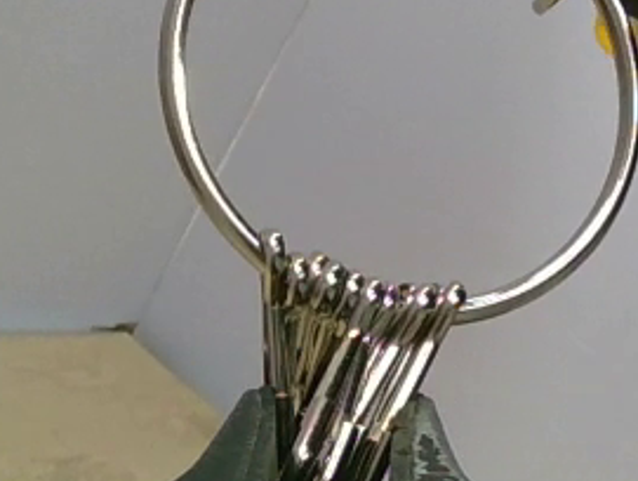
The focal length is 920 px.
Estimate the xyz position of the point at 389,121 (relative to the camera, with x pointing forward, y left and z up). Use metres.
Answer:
(0.845, -0.066, 0.109)

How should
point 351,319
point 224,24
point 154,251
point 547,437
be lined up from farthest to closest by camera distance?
point 154,251
point 224,24
point 547,437
point 351,319

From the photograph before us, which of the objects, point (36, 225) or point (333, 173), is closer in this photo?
point (36, 225)

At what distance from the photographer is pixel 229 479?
4.08 inches

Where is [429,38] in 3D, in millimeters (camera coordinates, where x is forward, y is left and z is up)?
(832, -101, 183)

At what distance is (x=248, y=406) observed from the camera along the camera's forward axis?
135mm

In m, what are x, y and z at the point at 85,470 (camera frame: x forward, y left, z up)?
(0.662, 0.165, -0.164)

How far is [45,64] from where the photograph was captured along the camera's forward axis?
2.379 ft

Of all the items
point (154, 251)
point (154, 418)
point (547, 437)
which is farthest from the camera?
point (154, 251)

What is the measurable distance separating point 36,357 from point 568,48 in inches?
20.25

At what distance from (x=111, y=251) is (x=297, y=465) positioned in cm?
78.3

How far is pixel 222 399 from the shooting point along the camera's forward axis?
900mm

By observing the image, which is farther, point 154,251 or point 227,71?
point 154,251

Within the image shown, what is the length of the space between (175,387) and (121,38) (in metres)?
0.31

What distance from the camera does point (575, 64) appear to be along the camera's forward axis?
2.477ft

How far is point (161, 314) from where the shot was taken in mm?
962

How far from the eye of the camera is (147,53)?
2.605ft

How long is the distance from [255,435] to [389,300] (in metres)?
0.03

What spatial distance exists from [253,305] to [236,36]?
25.6 centimetres

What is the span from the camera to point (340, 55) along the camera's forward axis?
882mm

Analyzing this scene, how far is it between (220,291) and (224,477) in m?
0.83

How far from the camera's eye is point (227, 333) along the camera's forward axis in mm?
915

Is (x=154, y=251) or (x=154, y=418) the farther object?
(x=154, y=251)
